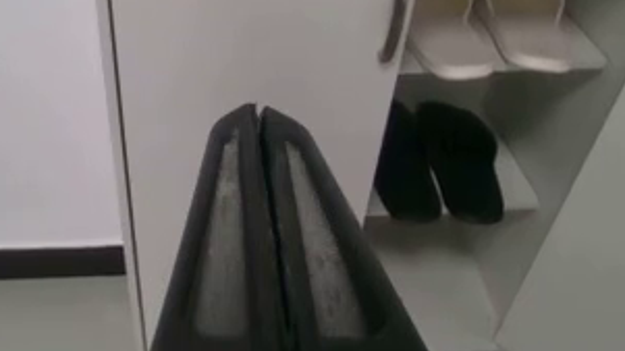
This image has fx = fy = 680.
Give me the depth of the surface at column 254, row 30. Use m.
About 0.504 metres.
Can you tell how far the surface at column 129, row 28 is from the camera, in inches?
About 18.8 inches.
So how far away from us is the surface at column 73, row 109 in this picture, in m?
About 0.833 metres.
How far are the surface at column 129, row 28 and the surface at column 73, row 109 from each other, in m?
About 0.397 metres.
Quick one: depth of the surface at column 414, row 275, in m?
About 0.973 metres.
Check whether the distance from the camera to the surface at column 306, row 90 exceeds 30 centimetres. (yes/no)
Yes.
